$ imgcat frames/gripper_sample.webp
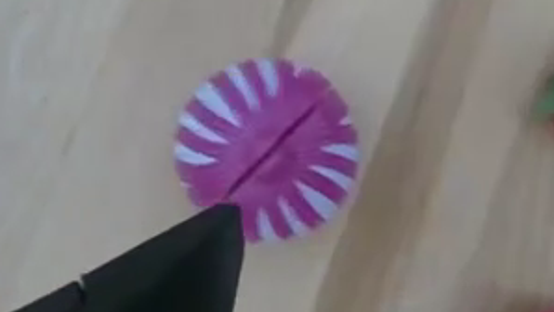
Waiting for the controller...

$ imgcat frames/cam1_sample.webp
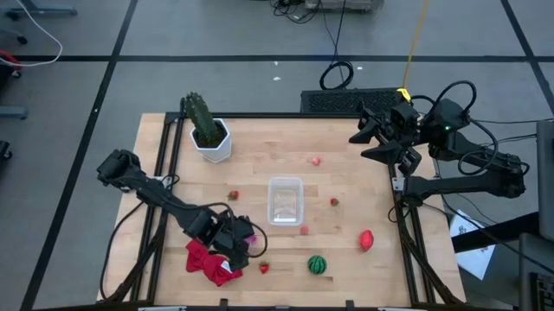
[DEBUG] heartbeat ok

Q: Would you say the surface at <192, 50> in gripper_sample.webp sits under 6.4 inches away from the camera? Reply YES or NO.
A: NO
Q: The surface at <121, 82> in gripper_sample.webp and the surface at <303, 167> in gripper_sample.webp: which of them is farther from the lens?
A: the surface at <121, 82> in gripper_sample.webp
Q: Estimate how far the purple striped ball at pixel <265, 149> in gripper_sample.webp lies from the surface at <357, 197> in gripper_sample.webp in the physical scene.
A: 1.9 inches
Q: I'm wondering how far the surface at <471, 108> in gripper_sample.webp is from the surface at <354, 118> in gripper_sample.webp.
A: 1.7 inches
